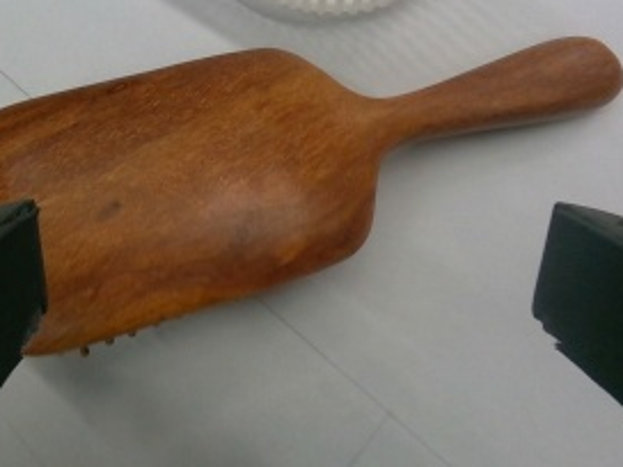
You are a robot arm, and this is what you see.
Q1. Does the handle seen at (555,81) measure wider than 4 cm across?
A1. Nope.

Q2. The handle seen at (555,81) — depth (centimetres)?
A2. 17.7 cm.

